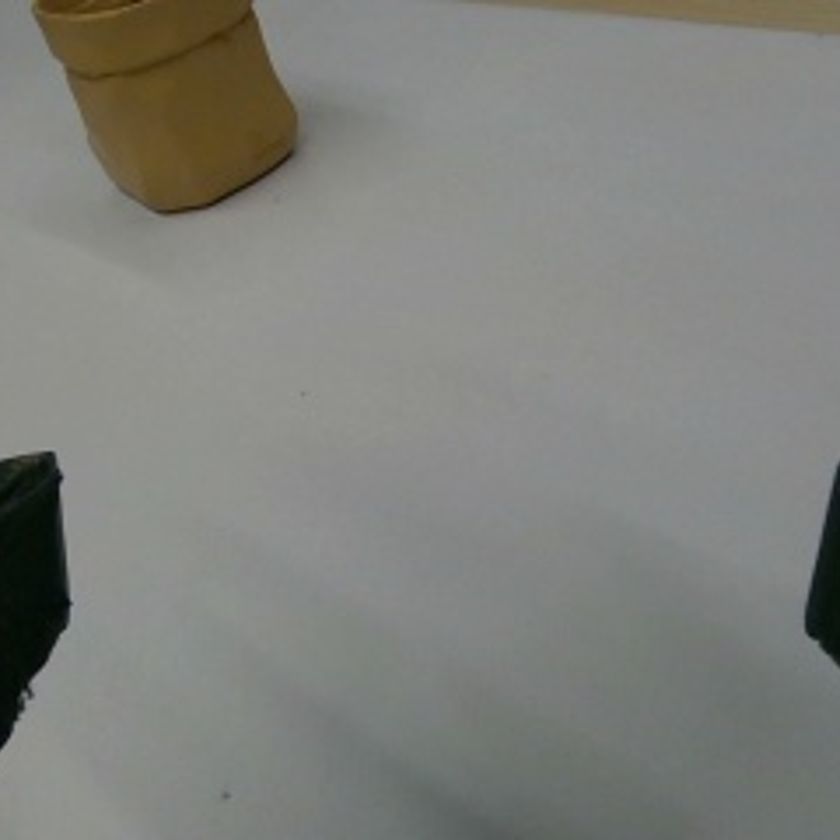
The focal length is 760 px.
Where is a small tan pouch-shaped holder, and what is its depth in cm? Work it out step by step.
Pixel: (176, 89)
Edge pixels: (86, 118), (263, 42)
Size in the image = sqrt((263 - 86)^2 + (118 - 42)^2) = 193 px
True size: about 7.3 cm
Depth = focal length * true size / size in the image = 760 * 7.3 / 193 = 28.7 cm
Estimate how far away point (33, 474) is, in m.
0.084
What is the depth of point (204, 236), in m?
0.292
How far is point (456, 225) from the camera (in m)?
0.269
